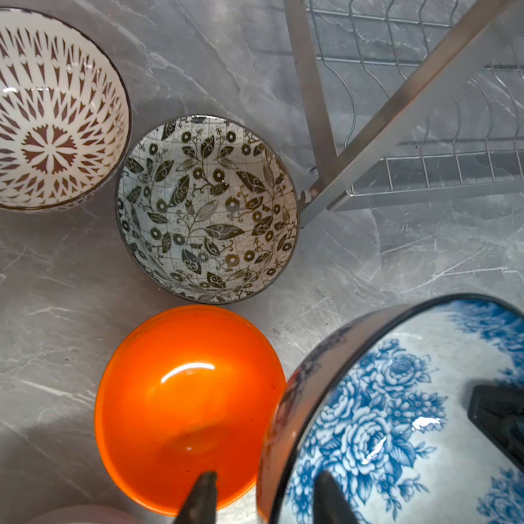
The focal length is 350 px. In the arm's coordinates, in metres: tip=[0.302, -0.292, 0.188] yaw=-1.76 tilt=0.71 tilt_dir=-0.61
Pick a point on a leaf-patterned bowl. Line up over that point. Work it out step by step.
Leaf-patterned bowl: pixel (206, 210)
Spot straight below the gripper: (267, 490)
Error right in the image ≈ 0.005 m (measured parallel to the ground, though from here the point appears left of the landing spot)
Error up in the image ≈ 0.138 m
Image right, in the arm's axes = (cos(yaw), sin(yaw)) = (cos(-1.76), sin(-1.76)) = (-0.188, -0.982)
Image up, in the arm's axes = (-sin(yaw), cos(yaw)) = (0.982, -0.188)
Move = error right · image right + error up · image up = 0.005 · (-0.188, -0.982) + 0.138 · (0.982, -0.188) = (0.135, -0.031) m
New position = tip + move = (0.302, -0.292) + (0.135, -0.031) = (0.437, -0.323) m
Length of the move = √(0.135² + (-0.031)²) = 0.139 m
Lined up before moving (within 0.02 m)? 0.139 ≥ 0.02, so no
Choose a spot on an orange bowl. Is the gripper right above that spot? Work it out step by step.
Orange bowl: pixel (184, 403)
Spot straight below the gripper: (267, 490)
Error right in the image ≈ -0.007 m
Error up in the image ≈ 0.005 m
Image right, in the arm's axes = (cos(yaw), sin(yaw)) = (cos(-1.76), sin(-1.76)) = (-0.188, -0.982)
Image up, in the arm's axes = (-sin(yaw), cos(yaw)) = (0.982, -0.188)
Move = error right · image right + error up · image up = -0.007 · (-0.188, -0.982) + 0.005 · (0.982, -0.188) = (0.006, 0.006) m
New position = tip + move = (0.302, -0.292) + (0.006, 0.006) = (0.308, -0.286) m
Length of the move = √(0.006² + 0.006²) = 0.008 m
Lined up (within 0.02 m)? 0.008 < 0.02, so yes
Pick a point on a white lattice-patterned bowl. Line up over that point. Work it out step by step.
White lattice-patterned bowl: pixel (13, 109)
Spot straight below the gripper: (267, 490)
Error right in the image ≈ -0.123 m
Error up in the image ≈ 0.186 m
Image right, in the arm's axes = (cos(yaw), sin(yaw)) = (cos(-1.76), sin(-1.76)) = (-0.188, -0.982)
Image up, in the arm's axes = (-sin(yaw), cos(yaw)) = (0.982, -0.188)
Move = error right · image right + error up · image up = -0.123 · (-0.188, -0.982) + 0.186 · (0.982, -0.188) = (0.206, 0.086) m
New position = tip + move = (0.302, -0.292) + (0.206, 0.086) = (0.508, -0.206) m
Length of the move = √(0.206² + 0.086²) = 0.223 m
Lined up before moving (within 0.02 m)? 0.223 ≥ 0.02, so no
